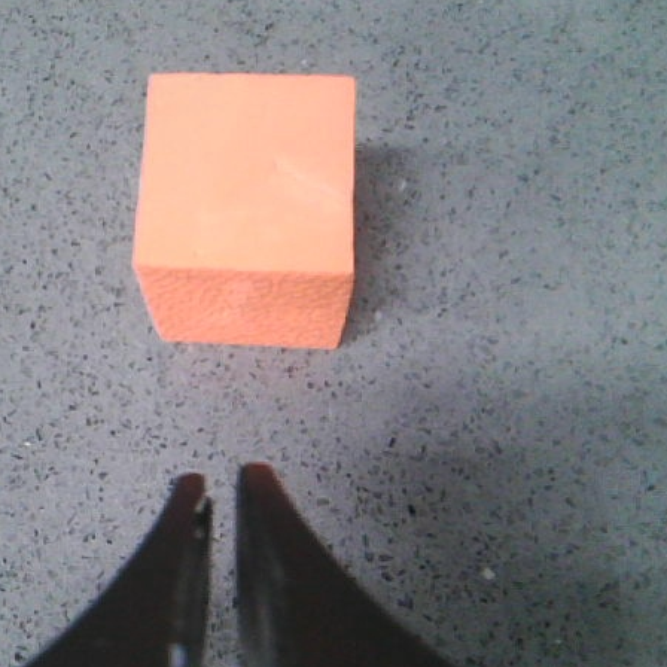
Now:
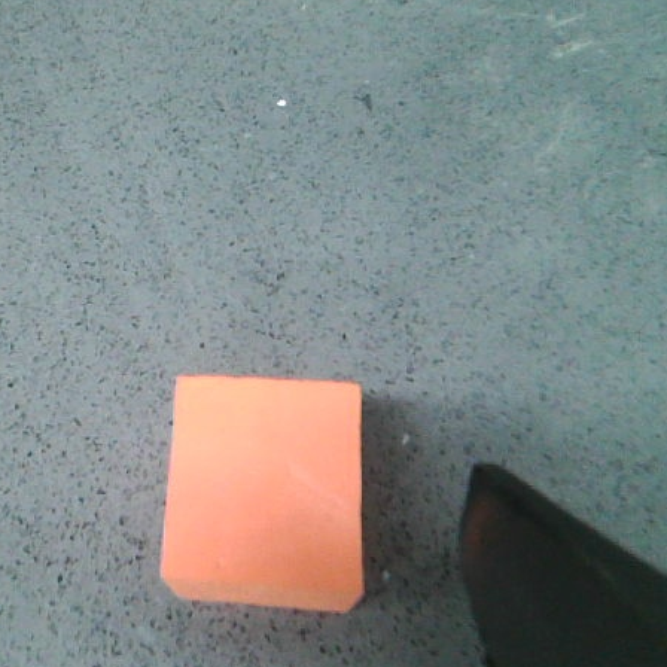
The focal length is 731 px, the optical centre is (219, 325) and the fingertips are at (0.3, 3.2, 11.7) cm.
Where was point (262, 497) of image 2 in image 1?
[244, 189]
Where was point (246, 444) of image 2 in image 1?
[227, 138]
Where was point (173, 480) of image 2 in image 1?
[146, 174]
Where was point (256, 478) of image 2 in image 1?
[238, 171]
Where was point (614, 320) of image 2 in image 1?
[634, 63]
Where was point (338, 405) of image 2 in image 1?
[330, 97]
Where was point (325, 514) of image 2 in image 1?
[313, 203]
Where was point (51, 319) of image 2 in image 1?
[16, 74]
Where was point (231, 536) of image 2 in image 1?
[210, 226]
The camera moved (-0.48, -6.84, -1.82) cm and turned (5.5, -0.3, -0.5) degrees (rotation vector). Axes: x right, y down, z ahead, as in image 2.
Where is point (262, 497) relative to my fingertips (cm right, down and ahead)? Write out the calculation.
In image 1: (244, 189)
Lens distortion: small
Without the rotation = (244, 189) rotated by (-5.5, 0.3, 0.5) degrees = (248, 261)
Shift in y = 261 - 497 = -236 px
Pixels from centre = 261 - 325 = -64 px
Depth = (focal length · move down - pixels from centre · move ahead) / shift = (731 · (-6.84) - (-64) · (-1.82)) / (-236) = (-5000.04 - 116.48) / (-236) = -5116.52 / (-236) = 21.7 cm
Right of the camera = (x - centre x) · depth / focal length = (262 - 219) · 21.7 / 731 = 1.3 cm
Down from the camera = (y - centre y) · depth / focal length = (497 - 325) · 21.7 / 731 = 5.1 cm
Offset = (right, down, depth) - fingertips = (1.3, 5.1, 21.7) - (0.3, 3.2, 11.7) = (1.0, 1.9, 10.0) cm
Between the fingers? no
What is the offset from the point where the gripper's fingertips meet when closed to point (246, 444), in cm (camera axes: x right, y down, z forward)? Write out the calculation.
In image 1: (227, 138)
Lens distortion: small
Without the rotation = (227, 138) rotated by (-5.5, 0.3, 0.5) degrees = (232, 211)
Shift in y = 211 - 444 = -233 px
Pixels from centre = 211 - 325 = -114 px
Depth = (focal length · move down - pixels from centre · move ahead) / shift = (731 · (-6.84) - (-114) · (-1.82)) / (-233) = (-5000.04 - 207.48) / (-233) = -5207.52 / (-233) = 22.3 cm
Right of the camera = (x - centre x) · depth / focal length = (246 - 219) · 22.3 / 731 = 0.8 cm
Down from the camera = (y - centre y) · depth / focal length = (444 - 325) · 22.3 / 731 = 3.6 cm
Offset = (right, down, depth) - fingertips = (0.8, 3.6, 22.3) - (0.3, 3.2, 11.7) = (0.5, 0.4, 10.6) cm
Between the fingers? no
